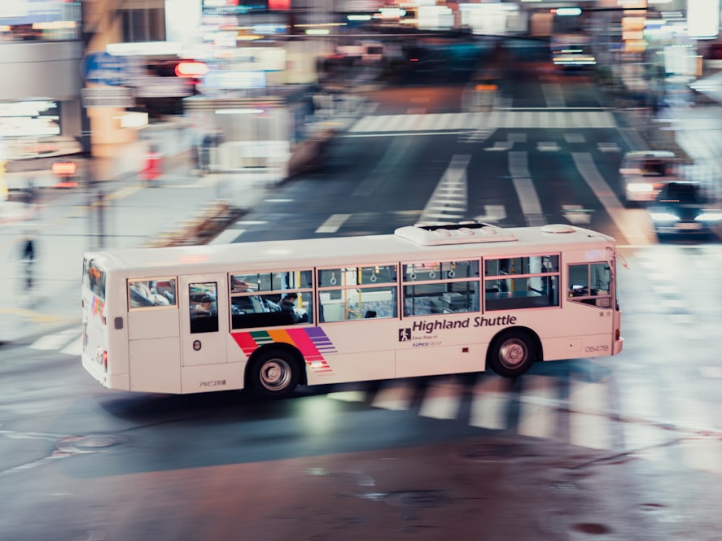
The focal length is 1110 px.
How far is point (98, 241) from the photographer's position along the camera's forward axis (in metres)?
33.9

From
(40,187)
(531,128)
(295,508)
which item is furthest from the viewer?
(531,128)

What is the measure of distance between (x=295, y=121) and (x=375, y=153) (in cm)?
487

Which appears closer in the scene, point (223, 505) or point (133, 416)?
point (223, 505)

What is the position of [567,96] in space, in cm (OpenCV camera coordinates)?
(1471, -1239, 7867)

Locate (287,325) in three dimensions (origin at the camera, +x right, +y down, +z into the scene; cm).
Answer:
(-118, 89, 1787)

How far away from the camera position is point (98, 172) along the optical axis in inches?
1933

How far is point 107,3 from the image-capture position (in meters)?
56.7

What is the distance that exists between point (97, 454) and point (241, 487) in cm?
263

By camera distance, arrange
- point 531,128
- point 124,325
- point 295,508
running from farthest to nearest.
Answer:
point 531,128
point 124,325
point 295,508

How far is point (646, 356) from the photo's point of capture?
20518 millimetres

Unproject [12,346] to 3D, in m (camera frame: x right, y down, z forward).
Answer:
(-7.06, 1.55, 22.46)

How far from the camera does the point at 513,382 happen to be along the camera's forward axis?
18923 millimetres

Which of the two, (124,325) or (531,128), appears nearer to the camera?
(124,325)

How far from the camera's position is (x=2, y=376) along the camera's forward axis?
65.7ft

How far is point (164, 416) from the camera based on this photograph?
56.5 ft

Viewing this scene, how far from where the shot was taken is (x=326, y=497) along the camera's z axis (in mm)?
13393

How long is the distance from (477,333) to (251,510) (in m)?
6.80

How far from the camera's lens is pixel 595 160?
5019cm

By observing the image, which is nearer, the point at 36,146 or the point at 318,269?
the point at 318,269

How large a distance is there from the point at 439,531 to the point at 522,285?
7.51 metres

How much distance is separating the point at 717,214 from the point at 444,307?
18.4 metres

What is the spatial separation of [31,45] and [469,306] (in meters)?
33.4
